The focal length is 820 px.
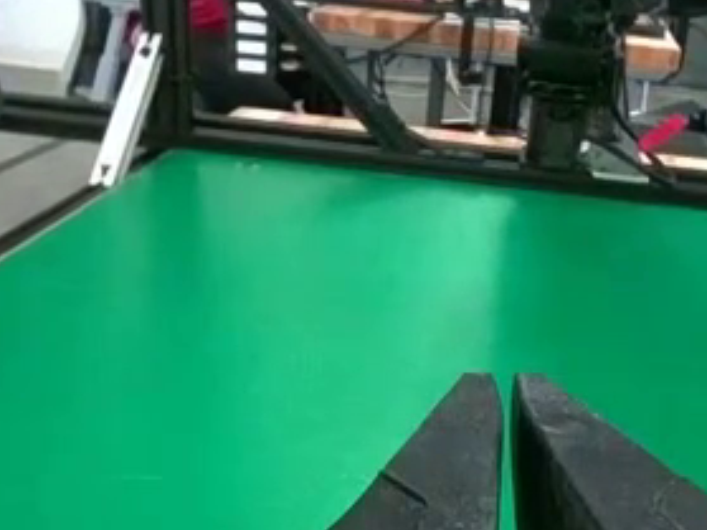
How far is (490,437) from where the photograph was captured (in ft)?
0.278

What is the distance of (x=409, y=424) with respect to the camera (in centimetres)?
39.7

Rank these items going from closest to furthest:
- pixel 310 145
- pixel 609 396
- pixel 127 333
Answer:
pixel 609 396
pixel 127 333
pixel 310 145

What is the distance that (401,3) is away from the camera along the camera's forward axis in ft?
6.583

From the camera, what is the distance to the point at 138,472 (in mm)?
361

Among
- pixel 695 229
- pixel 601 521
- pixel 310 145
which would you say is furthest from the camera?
pixel 310 145

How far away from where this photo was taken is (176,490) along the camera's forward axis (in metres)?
0.350

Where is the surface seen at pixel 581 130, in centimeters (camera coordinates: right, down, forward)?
(20.5, -12.0, 72.6)

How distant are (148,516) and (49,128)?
0.607 meters

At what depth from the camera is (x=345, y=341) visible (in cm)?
47.2

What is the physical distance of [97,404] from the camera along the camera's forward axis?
16.17 inches

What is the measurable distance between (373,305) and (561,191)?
0.301 meters

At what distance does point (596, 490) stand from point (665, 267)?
0.556 meters

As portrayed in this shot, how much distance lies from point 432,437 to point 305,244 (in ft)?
1.723

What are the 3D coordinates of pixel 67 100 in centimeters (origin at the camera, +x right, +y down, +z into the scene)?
(-29.1, -16.9, 89.2)

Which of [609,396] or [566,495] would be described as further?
[609,396]

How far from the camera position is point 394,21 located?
1.884 m

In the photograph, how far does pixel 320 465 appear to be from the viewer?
36.7 centimetres

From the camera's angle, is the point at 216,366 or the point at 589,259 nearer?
the point at 216,366

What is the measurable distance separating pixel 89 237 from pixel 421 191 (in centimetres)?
27.7

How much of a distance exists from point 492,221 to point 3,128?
1.678 ft

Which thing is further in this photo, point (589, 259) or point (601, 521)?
point (589, 259)

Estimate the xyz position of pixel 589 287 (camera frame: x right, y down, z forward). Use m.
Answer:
(0.161, 0.015, 0.549)
